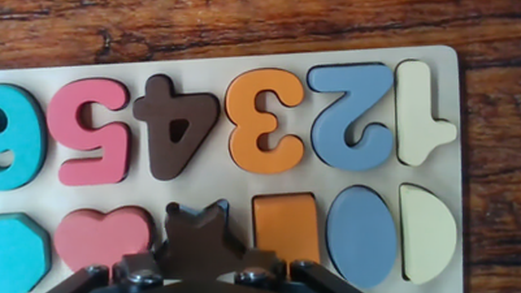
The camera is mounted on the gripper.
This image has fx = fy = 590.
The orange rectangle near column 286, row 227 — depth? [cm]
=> 24.8 centimetres
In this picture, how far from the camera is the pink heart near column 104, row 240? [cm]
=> 24.9 centimetres
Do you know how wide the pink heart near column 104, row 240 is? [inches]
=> 0.9 inches
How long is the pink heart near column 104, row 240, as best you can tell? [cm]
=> 4.2 centimetres
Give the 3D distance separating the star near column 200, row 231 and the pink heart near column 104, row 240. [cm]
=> 5.2 centimetres
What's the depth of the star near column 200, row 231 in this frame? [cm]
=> 21.9 centimetres
